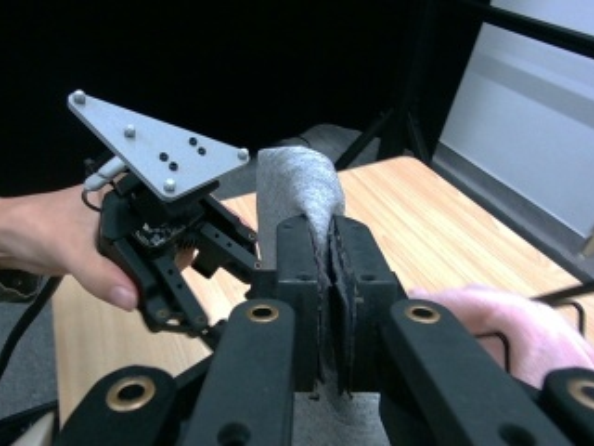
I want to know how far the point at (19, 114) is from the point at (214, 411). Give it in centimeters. Best guess: 140.7cm.
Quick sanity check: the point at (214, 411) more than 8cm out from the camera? Nope
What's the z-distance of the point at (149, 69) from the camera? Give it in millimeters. About 1264mm.
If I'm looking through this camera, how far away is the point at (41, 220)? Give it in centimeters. Approximately 25.5cm.
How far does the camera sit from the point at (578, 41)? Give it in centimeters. Its depth is about 98.3cm.
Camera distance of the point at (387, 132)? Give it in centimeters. The camera is 165.2cm from the point at (387, 132).
